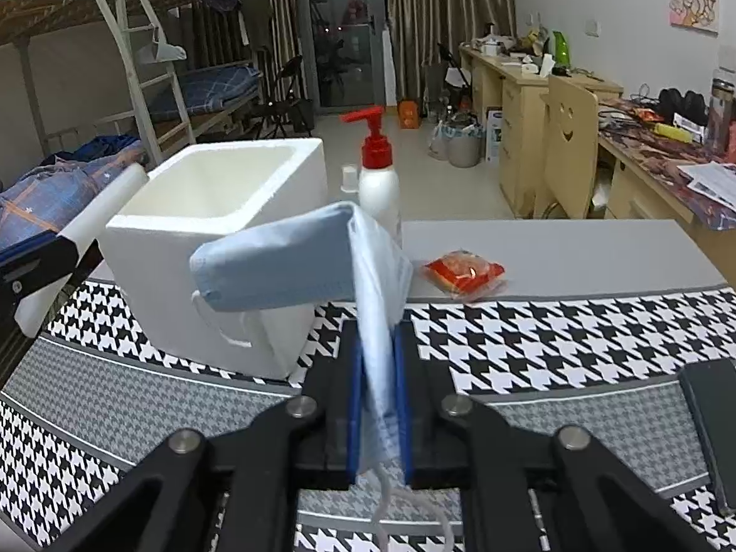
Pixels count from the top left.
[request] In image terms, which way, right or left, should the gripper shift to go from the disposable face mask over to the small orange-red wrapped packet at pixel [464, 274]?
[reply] right
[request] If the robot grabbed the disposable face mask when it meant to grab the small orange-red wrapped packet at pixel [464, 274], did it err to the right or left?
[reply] left
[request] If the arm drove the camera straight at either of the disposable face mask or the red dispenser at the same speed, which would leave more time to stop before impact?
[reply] the red dispenser
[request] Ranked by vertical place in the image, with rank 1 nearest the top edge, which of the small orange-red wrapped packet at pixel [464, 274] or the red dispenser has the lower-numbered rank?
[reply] the red dispenser
